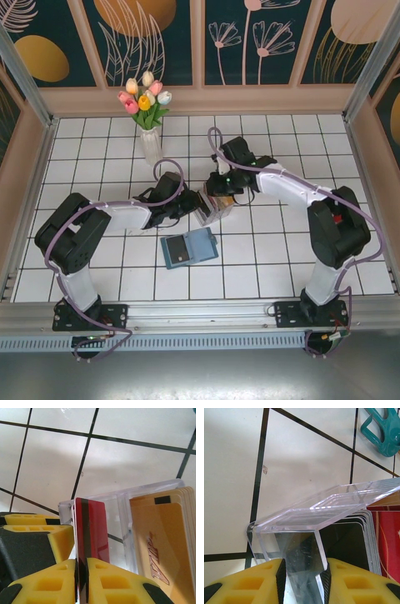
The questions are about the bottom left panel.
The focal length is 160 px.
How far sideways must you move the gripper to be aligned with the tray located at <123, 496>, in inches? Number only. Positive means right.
+1.8

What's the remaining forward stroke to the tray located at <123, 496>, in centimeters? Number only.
8.9

